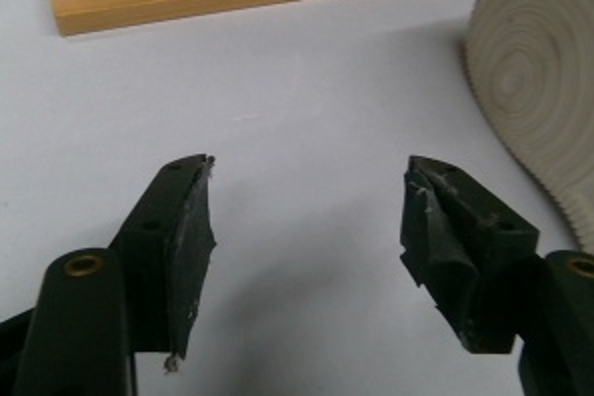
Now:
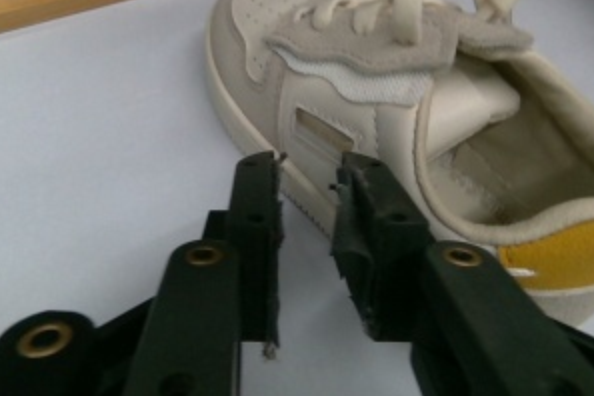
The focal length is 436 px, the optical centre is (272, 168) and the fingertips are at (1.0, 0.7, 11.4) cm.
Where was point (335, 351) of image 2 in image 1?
out of view
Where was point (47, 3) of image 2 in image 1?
[131, 7]
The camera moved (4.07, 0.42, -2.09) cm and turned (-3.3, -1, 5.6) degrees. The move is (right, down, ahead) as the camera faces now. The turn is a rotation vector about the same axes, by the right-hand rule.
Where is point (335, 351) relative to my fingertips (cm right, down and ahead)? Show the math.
Same point in image 1: out of view, so can't triangulate
Depth: about 12.9 cm
Right of the camera = (x - centre x) * depth / focal length = (335 - 272) * 12.9 / 436 = 1.9 cm
Down from the camera = (y - centre y) * depth / focal length = (351 - 168) * 12.9 / 436 = 5.4 cm
Offset = (right, down, depth) - fingertips = (1.9, 5.4, 12.9) - (1.0, 0.7, 11.4) = (0.9, 4.7, 1.5) cm
Between the fingers? no
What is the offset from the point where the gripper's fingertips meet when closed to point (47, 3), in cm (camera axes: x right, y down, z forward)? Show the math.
Same point in image 1: (131, 7)
Lens distortion: small
Without the rotation = (131, 7) rotated by (3.3, 1, -5.6) degrees = (120, -7)
Shift in x = 120 - 47 = 73 px
Pixels from centre = 120 - 272 = -152 px
Depth = (focal length * move right - pixels from centre * move ahead) / shift = (436 * 4.07 - (-152) * (-2.09)) / 73 = (1774.52 - 317.68) / 73 = 1456.84 / 73 = 20.0 cm
Right of the camera = (x - centre x) * depth / focal length = (47 - 272) * 20.0 / 436 = -10.3 cm
Down from the camera = (y - centre y) * depth / focal length = (3 - 168) * 20.0 / 436 = -7.6 cm
Offset = (right, down, depth) - fingertips = (-10.3, -7.6, 20.0) - (1.0, 0.7, 11.4) = (-11.3, -8.3, 8.6) cm
Between the fingers? no
